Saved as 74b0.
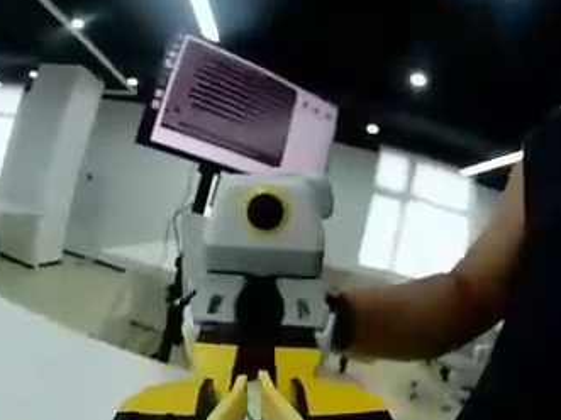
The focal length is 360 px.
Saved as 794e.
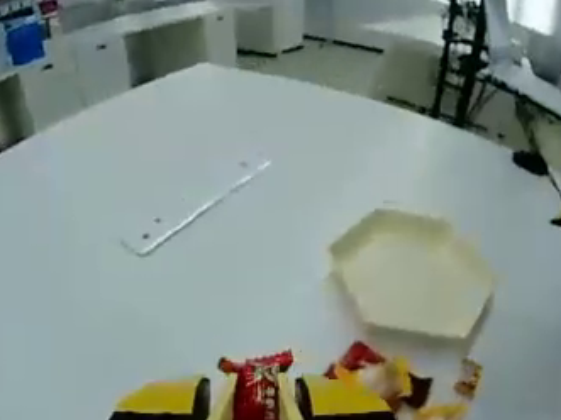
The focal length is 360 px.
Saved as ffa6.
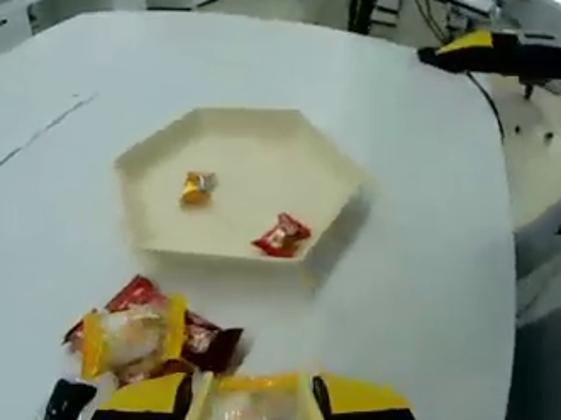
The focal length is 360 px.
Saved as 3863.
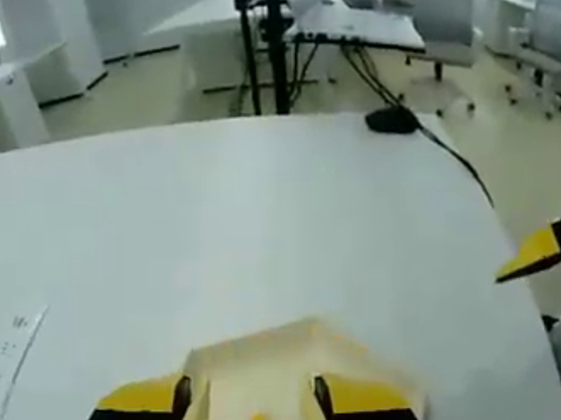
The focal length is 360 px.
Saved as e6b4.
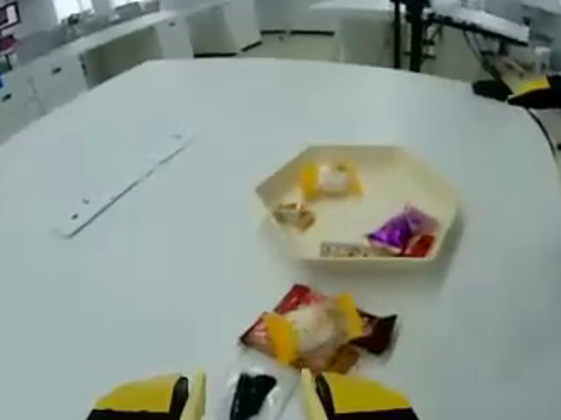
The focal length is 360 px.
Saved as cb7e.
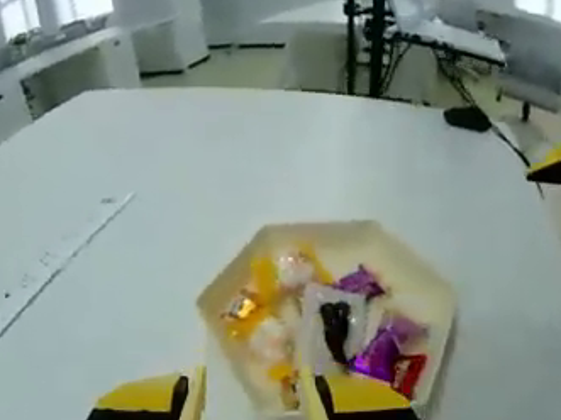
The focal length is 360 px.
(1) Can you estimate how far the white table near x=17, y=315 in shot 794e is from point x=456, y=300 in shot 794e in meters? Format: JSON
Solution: {"value_m": 0.56}
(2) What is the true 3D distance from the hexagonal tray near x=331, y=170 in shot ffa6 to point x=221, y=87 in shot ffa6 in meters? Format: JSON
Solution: {"value_m": 0.24}
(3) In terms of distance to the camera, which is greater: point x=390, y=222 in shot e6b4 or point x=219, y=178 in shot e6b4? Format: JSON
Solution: {"value": "point x=219, y=178 in shot e6b4"}
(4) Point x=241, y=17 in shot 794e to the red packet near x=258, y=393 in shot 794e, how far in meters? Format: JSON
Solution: {"value_m": 4.66}
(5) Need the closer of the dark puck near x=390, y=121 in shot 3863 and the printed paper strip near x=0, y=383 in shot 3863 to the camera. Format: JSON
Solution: {"value": "printed paper strip"}
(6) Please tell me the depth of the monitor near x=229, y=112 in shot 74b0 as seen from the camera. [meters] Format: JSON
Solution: {"value_m": 0.96}
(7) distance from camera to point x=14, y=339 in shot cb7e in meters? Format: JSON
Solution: {"value_m": 0.28}
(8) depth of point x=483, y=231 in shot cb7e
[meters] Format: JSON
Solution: {"value_m": 0.38}
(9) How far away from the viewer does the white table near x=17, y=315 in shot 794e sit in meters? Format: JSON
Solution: {"value_m": 0.36}
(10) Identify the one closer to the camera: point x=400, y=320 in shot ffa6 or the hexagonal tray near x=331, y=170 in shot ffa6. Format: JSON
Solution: {"value": "point x=400, y=320 in shot ffa6"}
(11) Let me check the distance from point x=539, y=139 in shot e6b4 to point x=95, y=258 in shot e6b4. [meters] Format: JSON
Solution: {"value_m": 0.71}
